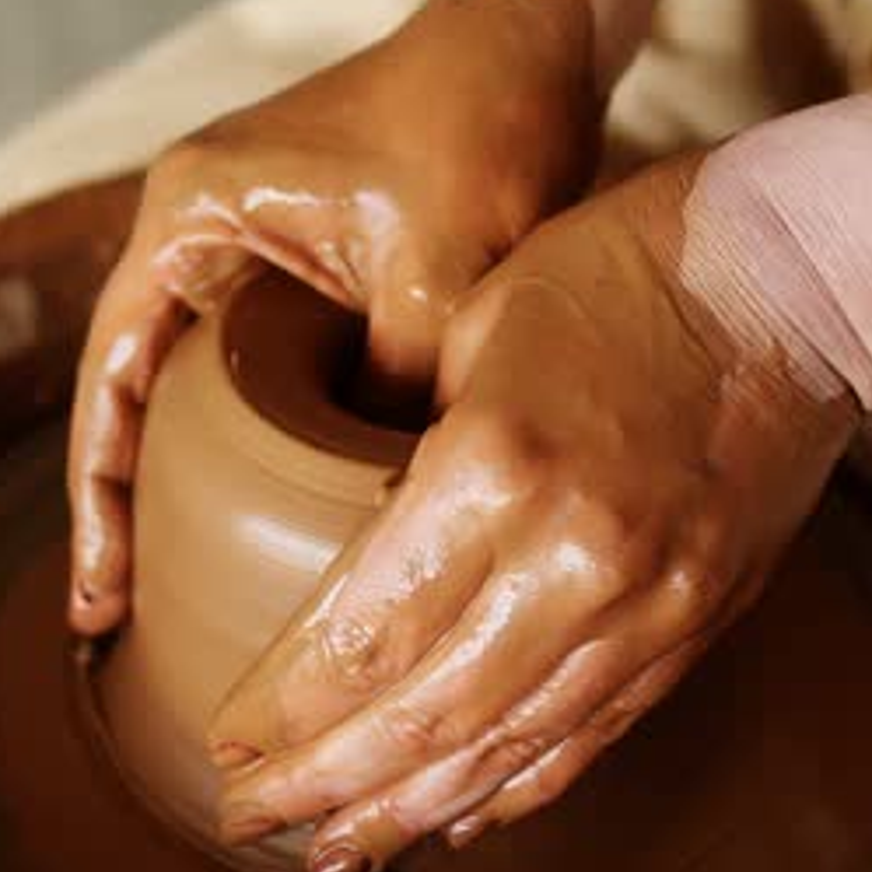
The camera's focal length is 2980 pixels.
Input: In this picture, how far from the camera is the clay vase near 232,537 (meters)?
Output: 0.664
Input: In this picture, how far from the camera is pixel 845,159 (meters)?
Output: 0.634
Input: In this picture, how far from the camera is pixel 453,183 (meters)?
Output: 0.683
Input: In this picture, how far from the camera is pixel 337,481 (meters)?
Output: 0.648
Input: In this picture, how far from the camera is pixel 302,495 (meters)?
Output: 0.653
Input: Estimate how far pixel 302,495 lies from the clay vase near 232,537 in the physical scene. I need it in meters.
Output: 0.022
